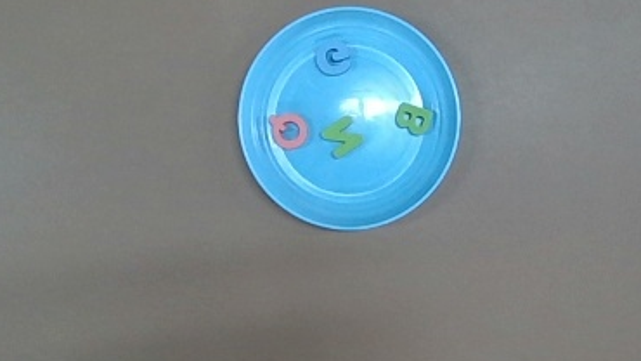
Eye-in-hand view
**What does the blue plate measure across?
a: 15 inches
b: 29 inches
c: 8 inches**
c

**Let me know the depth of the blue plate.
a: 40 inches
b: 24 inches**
b

